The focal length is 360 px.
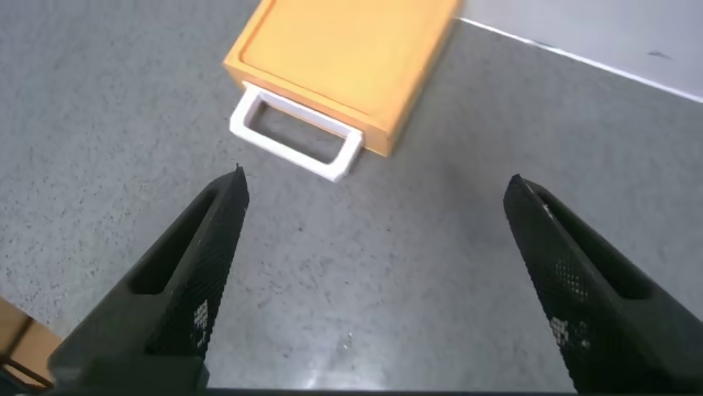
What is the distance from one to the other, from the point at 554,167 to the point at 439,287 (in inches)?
7.25

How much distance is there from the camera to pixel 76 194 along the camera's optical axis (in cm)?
44.5

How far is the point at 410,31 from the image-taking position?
1.194 feet

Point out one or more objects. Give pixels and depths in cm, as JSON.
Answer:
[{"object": "drawer", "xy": [339, 59], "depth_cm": 36.5}]

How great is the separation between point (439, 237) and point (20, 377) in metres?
0.542

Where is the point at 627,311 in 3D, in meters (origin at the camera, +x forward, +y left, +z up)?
(0.072, -0.057, -0.022)

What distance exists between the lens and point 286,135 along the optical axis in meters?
0.432

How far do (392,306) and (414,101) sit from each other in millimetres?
228

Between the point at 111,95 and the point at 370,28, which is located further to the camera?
the point at 111,95

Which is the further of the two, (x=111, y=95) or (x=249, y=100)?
(x=111, y=95)

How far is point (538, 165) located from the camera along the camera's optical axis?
15.54 inches

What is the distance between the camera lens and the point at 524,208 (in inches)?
4.34

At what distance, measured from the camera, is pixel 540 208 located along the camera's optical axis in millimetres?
101

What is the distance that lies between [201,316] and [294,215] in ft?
1.061

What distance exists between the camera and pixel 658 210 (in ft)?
1.219

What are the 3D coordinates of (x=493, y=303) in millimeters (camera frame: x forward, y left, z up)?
(367, -149, -104)

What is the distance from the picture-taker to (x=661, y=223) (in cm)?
36.8

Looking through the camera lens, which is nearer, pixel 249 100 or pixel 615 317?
pixel 615 317
